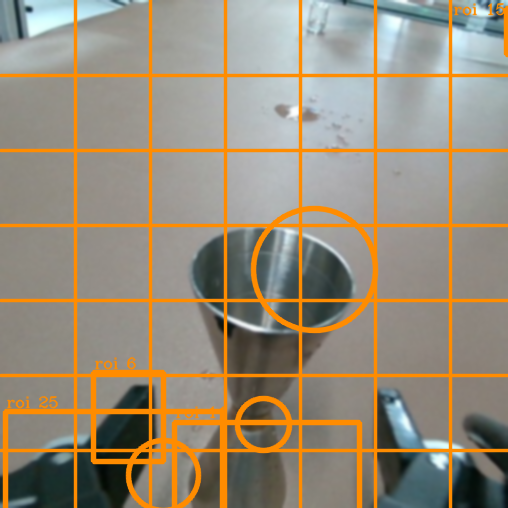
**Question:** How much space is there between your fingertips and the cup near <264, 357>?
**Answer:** 2.1 inches.

